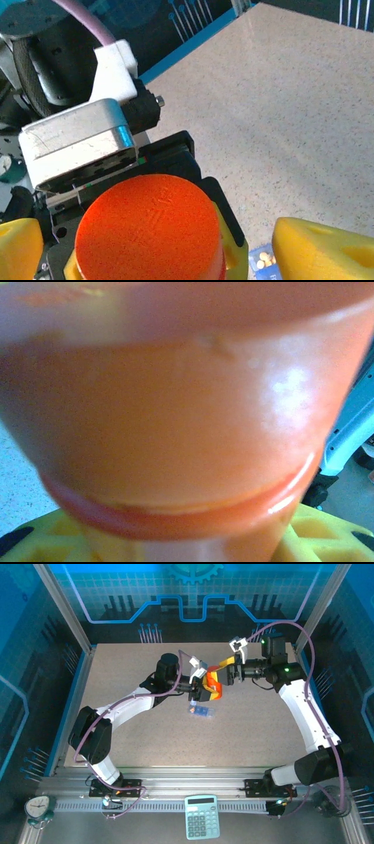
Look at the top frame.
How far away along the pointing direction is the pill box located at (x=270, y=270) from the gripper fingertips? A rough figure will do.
approx. 17 cm
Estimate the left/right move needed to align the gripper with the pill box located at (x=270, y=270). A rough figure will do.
15 cm right
